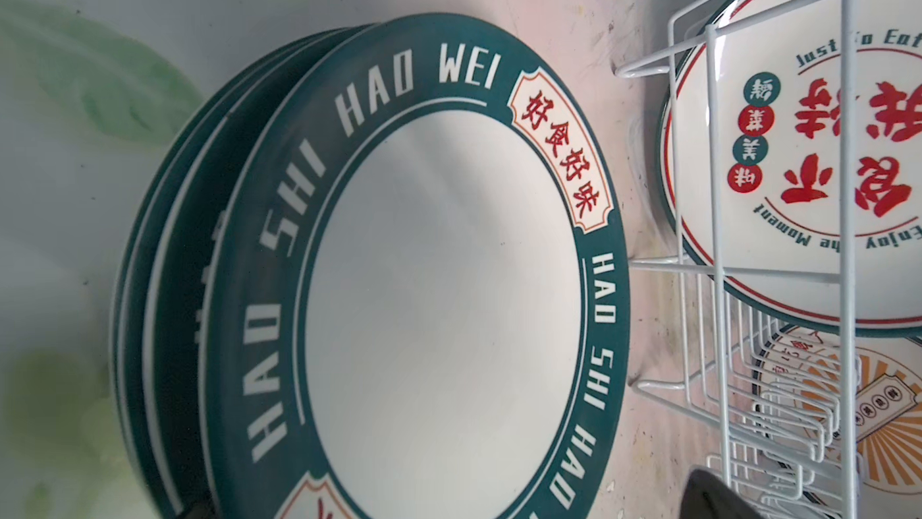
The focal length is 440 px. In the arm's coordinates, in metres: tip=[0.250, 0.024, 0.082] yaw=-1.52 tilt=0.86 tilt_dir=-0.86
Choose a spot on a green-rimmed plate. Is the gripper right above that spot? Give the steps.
Green-rimmed plate: pixel (413, 349)
Spot straight below the gripper: (366, 439)
Gap right in the image ≈ 0.022 m
Gap up in the image ≈ 0.018 m
Image right, in the arm's axes = (cos(yaw), sin(yaw)) = (cos(-1.52), sin(-1.52)) = (0.051, -0.999)
Image up, in the arm's axes = (-sin(yaw), cos(yaw)) = (0.999, 0.051)
Move = gap right * image right + gap up * image up = 0.022 * (0.051, -0.999) + 0.018 * (0.999, 0.051) = (0.019, -0.021) m
Goal = tip + move = (0.250, 0.024) + (0.019, -0.021) = (0.269, 0.003) m
Length of the move = sqrt(0.019^2 + (-0.021)^2) = 0.028 m
Lined up (within 0.02 m)? 0.028 >= 0.02, so no
